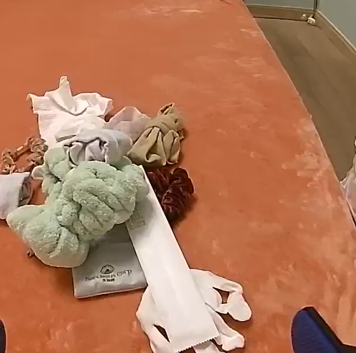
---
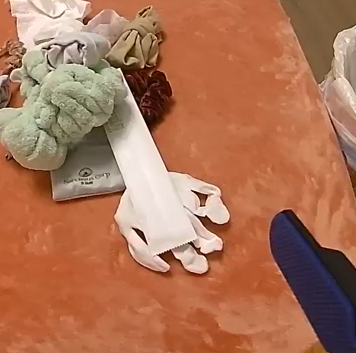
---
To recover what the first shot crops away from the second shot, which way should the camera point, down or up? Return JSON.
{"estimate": "down"}

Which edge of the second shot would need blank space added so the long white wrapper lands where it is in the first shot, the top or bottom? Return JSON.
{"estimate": "top"}

